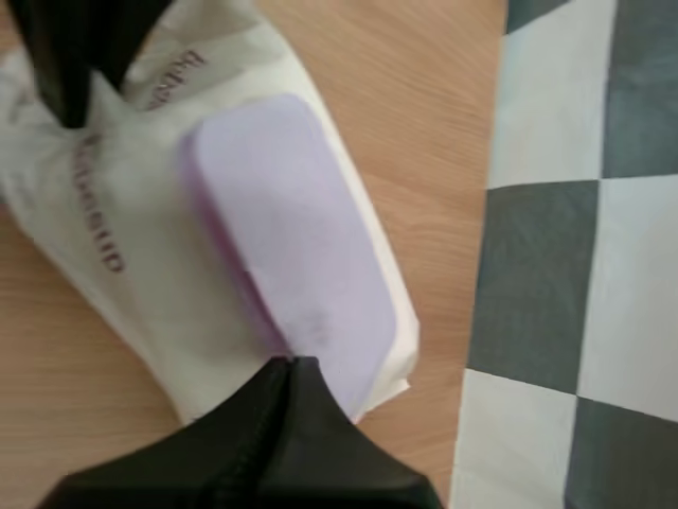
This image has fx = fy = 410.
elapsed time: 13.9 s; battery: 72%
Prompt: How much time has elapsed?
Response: The elapsed time is 13.9 s.

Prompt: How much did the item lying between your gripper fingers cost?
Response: I can't tell its price from the photo.

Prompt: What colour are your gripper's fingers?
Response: My gripper's fingers are black.

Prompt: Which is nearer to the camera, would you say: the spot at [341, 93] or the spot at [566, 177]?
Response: the spot at [341, 93]

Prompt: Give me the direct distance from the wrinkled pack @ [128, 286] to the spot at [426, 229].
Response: 8.9 in

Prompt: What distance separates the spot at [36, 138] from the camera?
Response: 5.7 in

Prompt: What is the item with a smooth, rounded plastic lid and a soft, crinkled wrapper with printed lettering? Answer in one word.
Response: Wipes

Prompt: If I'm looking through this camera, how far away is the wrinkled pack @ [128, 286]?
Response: 5.0 in

